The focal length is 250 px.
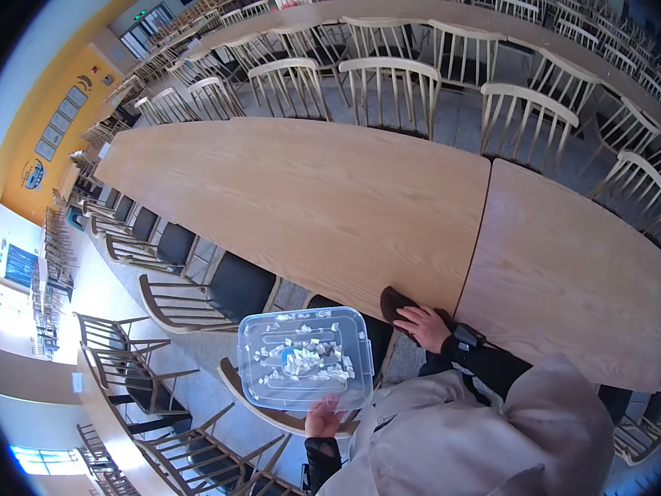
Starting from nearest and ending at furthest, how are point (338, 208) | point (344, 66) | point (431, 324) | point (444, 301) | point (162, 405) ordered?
point (431, 324)
point (444, 301)
point (338, 208)
point (344, 66)
point (162, 405)

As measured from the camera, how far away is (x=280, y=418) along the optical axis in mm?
572

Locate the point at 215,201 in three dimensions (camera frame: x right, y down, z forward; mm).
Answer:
(-489, -198, 991)

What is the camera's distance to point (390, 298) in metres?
0.664

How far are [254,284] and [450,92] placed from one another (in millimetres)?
2160

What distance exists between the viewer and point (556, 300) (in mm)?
520

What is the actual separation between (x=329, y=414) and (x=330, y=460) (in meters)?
0.128

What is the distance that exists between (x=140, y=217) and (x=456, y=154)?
2.231 metres

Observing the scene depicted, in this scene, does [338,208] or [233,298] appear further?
[233,298]

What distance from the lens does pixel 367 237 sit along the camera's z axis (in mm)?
734

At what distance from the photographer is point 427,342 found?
1.823 feet

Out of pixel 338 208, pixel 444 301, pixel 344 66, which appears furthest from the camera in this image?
pixel 344 66

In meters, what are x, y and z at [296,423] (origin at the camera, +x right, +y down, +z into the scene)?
(-0.100, 0.476, 0.567)

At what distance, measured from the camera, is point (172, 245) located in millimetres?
1521

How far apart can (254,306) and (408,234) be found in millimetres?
774

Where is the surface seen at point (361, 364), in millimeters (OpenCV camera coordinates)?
(67, 266, 536)

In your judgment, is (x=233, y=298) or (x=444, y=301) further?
(x=233, y=298)

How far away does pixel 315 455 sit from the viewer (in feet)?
1.334

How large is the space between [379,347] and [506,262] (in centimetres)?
55.6

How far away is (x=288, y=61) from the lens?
107.7 centimetres

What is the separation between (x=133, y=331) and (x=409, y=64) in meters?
3.331

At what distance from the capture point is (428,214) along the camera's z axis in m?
0.711

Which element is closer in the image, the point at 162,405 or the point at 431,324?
the point at 431,324
